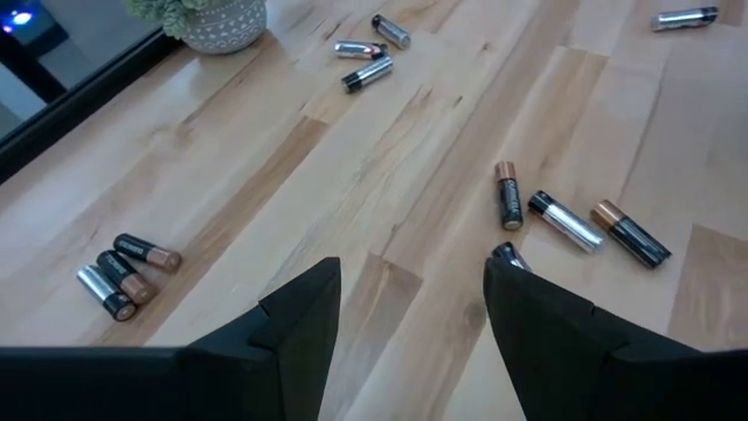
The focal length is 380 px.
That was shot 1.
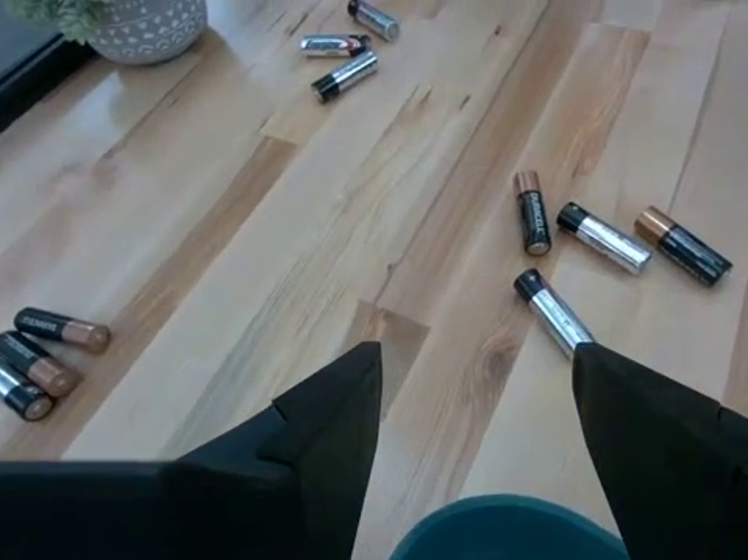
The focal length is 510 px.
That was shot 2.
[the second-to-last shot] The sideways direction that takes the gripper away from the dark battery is left.
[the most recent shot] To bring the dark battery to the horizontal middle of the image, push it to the left.
